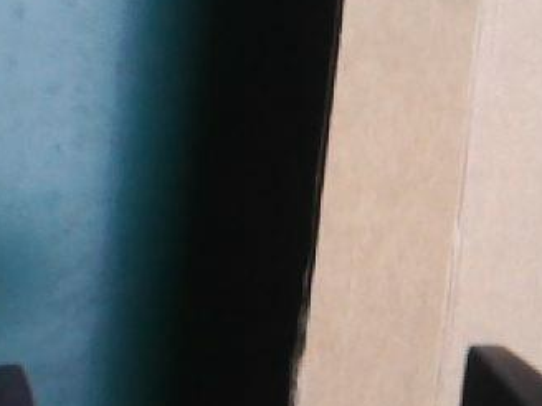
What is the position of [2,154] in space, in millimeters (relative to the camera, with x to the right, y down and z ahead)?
(-52, -9, 157)

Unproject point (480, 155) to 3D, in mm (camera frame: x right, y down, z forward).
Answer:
(64, -15, 256)

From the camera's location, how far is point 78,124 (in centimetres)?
16.7

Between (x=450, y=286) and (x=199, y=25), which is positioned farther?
(x=450, y=286)

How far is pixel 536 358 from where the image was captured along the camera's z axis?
287 millimetres

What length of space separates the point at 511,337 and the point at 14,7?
0.639ft

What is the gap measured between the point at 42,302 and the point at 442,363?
13.2cm

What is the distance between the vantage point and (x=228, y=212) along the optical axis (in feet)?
0.64

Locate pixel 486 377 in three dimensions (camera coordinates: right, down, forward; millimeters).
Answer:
(28, 22, 107)

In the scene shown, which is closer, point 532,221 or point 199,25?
point 199,25

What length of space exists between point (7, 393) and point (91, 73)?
0.08 m

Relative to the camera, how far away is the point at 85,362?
0.564ft

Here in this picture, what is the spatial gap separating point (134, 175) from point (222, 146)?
24 millimetres

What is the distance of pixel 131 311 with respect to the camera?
17.9 centimetres

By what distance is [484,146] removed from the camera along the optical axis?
0.845 feet

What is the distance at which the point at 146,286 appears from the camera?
0.592 feet

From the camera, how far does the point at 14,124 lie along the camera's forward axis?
158 mm

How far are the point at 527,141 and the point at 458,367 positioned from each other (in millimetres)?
78

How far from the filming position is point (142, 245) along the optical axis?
0.588 ft

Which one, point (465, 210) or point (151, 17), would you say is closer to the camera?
point (151, 17)
